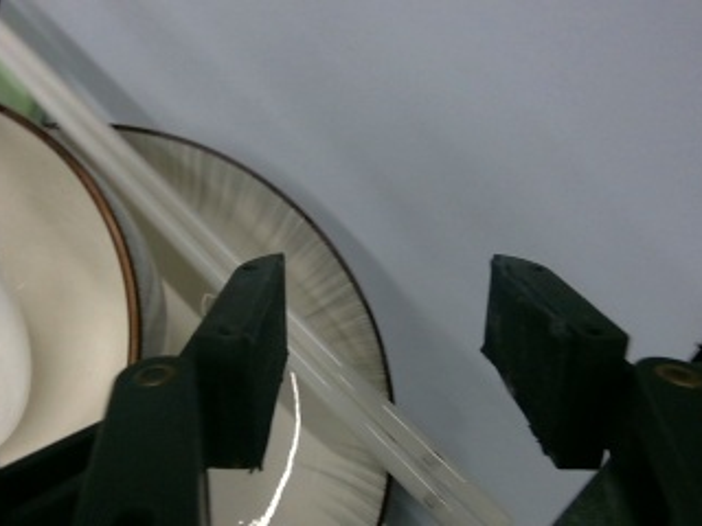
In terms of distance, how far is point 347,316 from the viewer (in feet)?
0.48

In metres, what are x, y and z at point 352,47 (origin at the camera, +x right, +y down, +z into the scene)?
(0.000, -0.084, 0.184)

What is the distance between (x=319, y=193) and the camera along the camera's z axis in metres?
0.17

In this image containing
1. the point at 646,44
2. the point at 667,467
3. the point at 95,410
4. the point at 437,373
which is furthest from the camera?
the point at 646,44

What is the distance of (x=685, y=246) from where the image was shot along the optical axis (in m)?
0.19

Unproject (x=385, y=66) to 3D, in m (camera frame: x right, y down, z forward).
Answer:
(0.013, -0.076, 0.185)

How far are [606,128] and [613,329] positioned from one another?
14.5 centimetres

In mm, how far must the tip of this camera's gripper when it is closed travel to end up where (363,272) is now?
61

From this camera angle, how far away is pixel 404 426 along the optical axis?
0.471 ft

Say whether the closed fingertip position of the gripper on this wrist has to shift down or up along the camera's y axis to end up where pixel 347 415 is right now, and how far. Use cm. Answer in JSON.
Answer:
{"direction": "down", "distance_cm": 3.9}

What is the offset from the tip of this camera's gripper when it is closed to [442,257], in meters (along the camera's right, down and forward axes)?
(0.026, -0.011, 0.065)

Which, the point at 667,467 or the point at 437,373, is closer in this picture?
the point at 667,467

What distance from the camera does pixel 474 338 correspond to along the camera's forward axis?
175 millimetres

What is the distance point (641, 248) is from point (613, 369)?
13.4 cm

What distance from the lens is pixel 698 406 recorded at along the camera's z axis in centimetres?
6.4

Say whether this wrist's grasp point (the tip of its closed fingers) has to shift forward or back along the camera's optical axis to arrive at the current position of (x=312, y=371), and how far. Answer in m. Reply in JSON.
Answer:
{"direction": "forward", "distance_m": 0.040}

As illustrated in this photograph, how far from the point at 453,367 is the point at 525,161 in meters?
0.08

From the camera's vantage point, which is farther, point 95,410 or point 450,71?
point 450,71

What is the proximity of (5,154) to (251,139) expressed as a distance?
0.08 metres

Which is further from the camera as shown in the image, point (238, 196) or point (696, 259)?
point (696, 259)

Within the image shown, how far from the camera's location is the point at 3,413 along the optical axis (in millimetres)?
130

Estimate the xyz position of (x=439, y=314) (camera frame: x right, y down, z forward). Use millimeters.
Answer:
(32, 19, 174)

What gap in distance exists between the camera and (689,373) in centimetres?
7.0

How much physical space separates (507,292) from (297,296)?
79 millimetres

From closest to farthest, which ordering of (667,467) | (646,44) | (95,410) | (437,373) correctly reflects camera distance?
(667,467)
(95,410)
(437,373)
(646,44)

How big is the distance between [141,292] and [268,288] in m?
0.03

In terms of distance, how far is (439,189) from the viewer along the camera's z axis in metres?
0.18
